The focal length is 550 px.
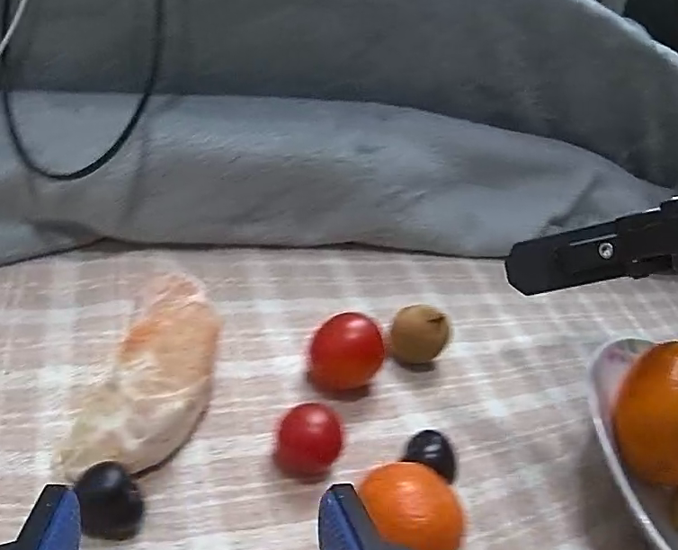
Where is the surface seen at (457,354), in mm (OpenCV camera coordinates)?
(61, 39, 278)

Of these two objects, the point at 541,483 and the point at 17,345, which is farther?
the point at 541,483

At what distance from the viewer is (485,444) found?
9.13 inches

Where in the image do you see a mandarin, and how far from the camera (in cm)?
(418, 512), 15.5 cm

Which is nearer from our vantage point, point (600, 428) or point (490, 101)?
point (600, 428)

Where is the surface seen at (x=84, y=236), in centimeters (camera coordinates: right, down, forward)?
(-12.2, -2.1, 25.0)

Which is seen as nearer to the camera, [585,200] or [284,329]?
[284,329]

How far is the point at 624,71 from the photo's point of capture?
0.405 metres

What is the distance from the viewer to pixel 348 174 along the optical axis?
0.985 feet

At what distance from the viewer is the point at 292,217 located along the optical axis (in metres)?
0.297

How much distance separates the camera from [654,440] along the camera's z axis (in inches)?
8.26

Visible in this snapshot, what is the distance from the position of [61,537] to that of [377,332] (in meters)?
0.157

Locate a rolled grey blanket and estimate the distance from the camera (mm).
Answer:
(121, 180), 243 mm

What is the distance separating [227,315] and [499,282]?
0.190 metres

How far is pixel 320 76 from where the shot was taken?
314 mm

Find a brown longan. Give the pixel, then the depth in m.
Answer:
(420, 332), 0.247 m

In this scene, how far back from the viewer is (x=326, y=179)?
0.295 m

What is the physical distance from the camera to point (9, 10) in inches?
8.54

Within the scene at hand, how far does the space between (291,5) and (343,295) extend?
16.1cm

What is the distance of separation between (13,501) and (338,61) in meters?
0.281
